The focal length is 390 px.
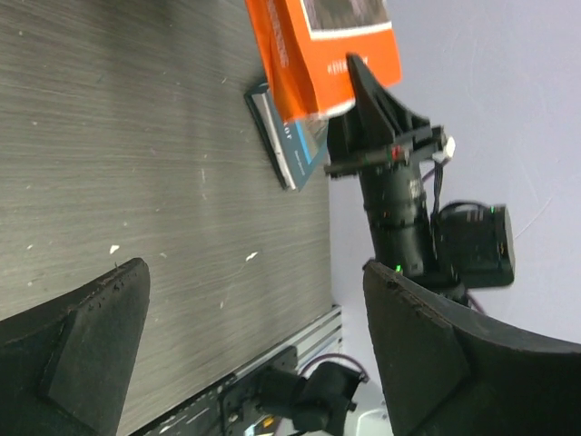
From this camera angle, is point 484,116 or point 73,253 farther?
point 484,116

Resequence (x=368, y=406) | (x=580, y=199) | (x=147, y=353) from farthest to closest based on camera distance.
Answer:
(x=580, y=199)
(x=368, y=406)
(x=147, y=353)

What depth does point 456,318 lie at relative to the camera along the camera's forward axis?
0.091 m

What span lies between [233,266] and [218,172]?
0.429ft

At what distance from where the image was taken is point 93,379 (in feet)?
0.315

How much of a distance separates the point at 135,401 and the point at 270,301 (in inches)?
10.47

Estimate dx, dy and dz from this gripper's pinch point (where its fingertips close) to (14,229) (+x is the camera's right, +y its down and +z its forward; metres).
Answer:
(-0.203, -0.010, 0.141)

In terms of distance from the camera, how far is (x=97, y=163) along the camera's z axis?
0.354m

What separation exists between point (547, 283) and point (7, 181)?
769mm

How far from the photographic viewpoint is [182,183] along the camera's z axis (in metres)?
0.451

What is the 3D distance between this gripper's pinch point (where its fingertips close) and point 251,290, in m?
0.436

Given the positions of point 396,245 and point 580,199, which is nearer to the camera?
point 396,245

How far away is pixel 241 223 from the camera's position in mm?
551

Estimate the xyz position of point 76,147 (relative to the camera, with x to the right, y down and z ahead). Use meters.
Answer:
(-0.192, -0.063, 0.336)

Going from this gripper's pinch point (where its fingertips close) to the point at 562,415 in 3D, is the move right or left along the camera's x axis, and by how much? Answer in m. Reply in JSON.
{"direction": "right", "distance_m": 0.052}

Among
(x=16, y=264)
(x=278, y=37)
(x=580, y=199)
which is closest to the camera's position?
(x=278, y=37)

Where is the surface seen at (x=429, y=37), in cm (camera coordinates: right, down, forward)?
(25.0, -32.6, 72.7)

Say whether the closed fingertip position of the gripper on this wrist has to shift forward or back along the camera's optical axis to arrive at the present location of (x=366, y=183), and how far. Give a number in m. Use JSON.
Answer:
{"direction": "forward", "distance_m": 0.216}

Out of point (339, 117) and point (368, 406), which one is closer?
point (339, 117)

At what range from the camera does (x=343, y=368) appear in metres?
0.542

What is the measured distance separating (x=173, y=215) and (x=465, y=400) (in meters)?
0.401

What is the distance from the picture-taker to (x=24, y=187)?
0.297m

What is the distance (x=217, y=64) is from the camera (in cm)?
50.7

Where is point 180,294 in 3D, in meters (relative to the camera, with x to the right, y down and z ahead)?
(-0.129, 0.089, 0.447)

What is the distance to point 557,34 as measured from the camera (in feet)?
2.106

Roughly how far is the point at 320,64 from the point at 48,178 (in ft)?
0.785

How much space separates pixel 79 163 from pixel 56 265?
0.092m
